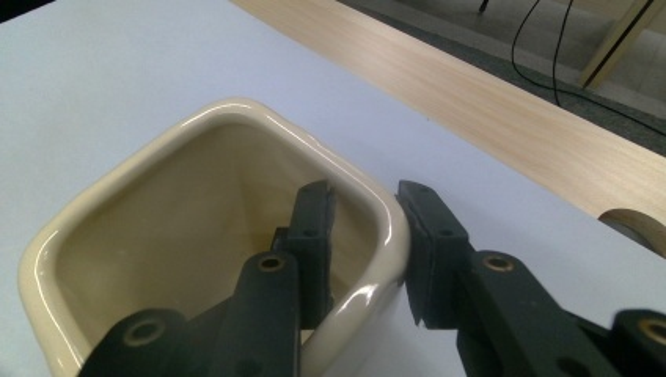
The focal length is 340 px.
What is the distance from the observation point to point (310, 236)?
75 millimetres

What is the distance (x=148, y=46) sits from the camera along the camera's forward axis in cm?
30.7

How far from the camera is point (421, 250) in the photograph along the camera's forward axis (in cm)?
7.7

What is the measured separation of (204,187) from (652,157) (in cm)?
31.0

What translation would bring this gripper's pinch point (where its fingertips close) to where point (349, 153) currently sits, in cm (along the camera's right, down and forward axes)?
(0.3, -3.3, 12.2)

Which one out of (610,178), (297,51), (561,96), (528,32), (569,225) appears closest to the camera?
(569,225)

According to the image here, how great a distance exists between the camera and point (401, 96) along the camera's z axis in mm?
291

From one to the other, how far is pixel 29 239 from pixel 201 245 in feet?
0.507

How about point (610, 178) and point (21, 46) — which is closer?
point (610, 178)

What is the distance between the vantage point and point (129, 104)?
0.877 feet

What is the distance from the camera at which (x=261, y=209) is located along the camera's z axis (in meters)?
0.144

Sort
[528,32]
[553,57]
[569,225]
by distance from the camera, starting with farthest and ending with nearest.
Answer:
[528,32] > [553,57] > [569,225]

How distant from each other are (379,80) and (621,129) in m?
1.193

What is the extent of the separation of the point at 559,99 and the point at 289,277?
1380 millimetres

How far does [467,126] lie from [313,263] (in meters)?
0.236

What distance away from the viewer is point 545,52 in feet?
4.198

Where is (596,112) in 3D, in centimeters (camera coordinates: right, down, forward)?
(88.2, -25.7, 112.7)

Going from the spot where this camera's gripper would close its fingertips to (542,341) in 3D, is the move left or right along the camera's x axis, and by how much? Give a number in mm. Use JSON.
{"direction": "right", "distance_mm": 22}

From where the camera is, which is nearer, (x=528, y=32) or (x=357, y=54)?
(x=357, y=54)

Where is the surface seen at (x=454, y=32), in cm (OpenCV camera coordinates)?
(49.5, -63.2, 136.3)

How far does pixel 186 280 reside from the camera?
0.131 meters

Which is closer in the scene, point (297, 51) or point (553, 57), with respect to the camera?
point (297, 51)

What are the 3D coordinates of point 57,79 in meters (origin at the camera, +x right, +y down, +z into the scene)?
(-0.232, -0.093, 0.286)

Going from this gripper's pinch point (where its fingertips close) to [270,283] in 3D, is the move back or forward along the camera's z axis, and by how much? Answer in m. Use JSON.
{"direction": "back", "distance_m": 0.047}

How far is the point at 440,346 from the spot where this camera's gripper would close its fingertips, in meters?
0.099

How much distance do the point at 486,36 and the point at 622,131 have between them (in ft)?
1.923

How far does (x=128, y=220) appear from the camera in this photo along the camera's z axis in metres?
0.092
